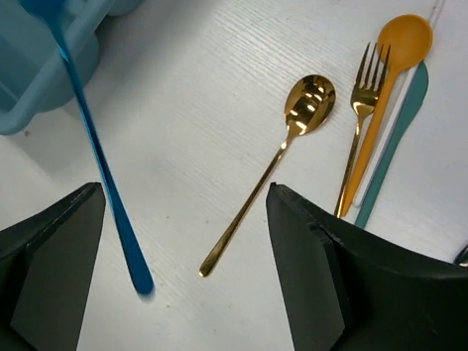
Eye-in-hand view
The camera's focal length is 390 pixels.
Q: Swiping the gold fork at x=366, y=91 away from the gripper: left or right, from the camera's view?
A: right
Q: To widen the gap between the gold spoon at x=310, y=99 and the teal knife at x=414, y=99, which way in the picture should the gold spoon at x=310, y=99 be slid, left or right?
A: left
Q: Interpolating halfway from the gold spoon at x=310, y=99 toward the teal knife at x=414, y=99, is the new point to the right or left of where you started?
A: right
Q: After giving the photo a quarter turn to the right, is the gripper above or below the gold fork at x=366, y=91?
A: above
